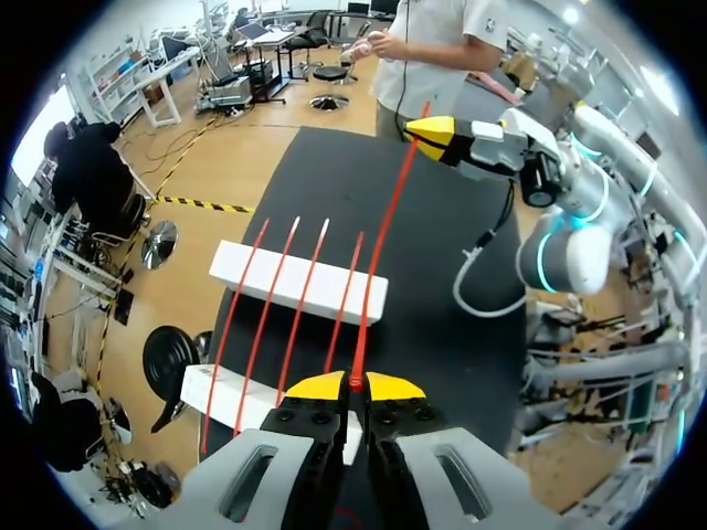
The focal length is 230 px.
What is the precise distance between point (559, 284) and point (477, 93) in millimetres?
1414

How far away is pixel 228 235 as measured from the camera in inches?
50.37

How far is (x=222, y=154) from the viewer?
150.7 centimetres

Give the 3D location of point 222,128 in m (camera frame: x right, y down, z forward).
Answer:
(-1.287, -1.367, 1.624)

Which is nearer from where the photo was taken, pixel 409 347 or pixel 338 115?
pixel 409 347

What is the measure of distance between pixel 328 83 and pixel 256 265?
2807 millimetres

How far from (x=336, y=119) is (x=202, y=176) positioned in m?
1.242

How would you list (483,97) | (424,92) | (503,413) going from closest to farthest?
(503,413)
(424,92)
(483,97)

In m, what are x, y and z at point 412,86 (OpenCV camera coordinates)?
(0.164, -0.569, 0.533)

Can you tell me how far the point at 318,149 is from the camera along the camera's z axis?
56.7cm

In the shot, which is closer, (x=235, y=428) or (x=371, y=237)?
(x=235, y=428)

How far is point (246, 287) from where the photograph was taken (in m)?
0.338

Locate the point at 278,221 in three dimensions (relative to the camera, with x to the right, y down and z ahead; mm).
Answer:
(-174, -112, 482)

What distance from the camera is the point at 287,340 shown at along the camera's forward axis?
406 mm

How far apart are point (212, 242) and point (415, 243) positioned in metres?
1.287

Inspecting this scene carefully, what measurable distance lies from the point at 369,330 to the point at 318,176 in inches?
14.97

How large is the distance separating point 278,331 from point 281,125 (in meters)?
1.964

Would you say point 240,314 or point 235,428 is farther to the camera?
point 240,314

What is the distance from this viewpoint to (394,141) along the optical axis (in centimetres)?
61.1

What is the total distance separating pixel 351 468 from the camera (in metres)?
0.323

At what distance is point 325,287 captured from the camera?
0.332 meters

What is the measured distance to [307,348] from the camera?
40.4 centimetres

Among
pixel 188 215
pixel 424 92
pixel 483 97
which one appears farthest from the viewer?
pixel 188 215
